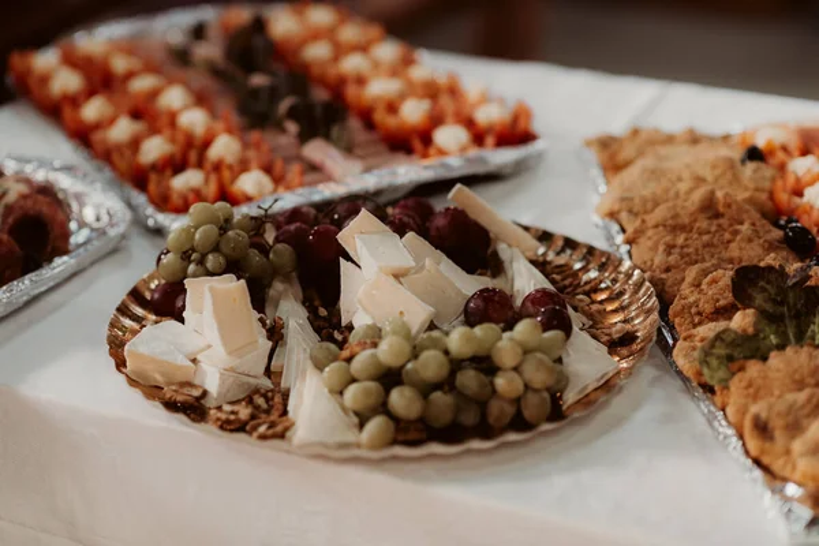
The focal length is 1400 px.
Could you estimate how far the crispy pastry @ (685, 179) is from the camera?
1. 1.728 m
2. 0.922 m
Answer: 2.
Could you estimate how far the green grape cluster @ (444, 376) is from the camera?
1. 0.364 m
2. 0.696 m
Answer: 2.
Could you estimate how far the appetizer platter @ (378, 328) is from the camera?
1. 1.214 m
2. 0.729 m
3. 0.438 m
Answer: 2.
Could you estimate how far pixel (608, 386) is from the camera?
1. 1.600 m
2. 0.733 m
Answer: 2.
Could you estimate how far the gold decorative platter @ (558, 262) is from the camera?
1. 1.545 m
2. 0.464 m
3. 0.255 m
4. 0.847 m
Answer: 4.
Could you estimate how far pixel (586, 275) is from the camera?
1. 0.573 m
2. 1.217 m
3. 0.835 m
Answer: 3.
